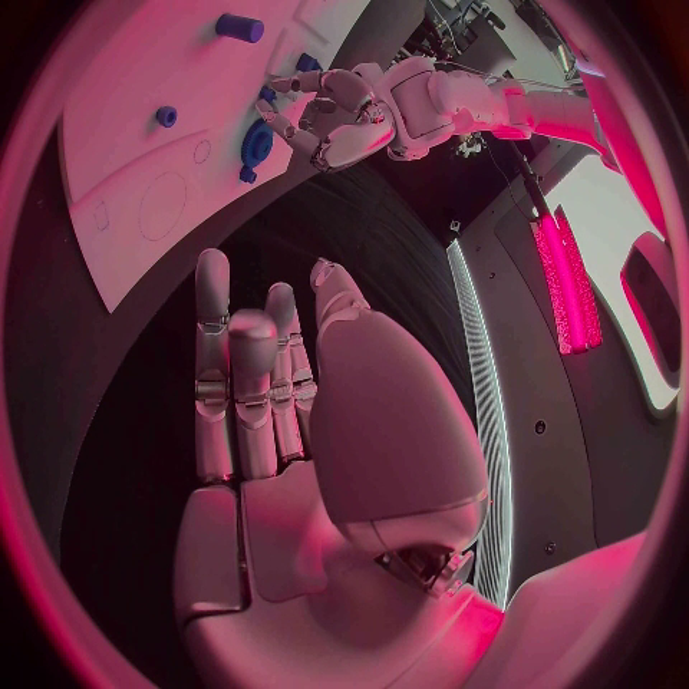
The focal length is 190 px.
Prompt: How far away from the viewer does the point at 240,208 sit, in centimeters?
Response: 31.1 cm.

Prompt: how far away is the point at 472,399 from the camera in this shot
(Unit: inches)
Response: 64.9 in.

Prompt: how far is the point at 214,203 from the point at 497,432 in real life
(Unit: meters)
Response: 2.049 m.

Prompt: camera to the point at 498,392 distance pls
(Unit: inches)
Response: 55.7 in.

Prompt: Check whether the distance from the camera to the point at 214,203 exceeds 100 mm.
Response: Yes.

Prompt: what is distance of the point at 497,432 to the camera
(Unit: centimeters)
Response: 128.6 cm.

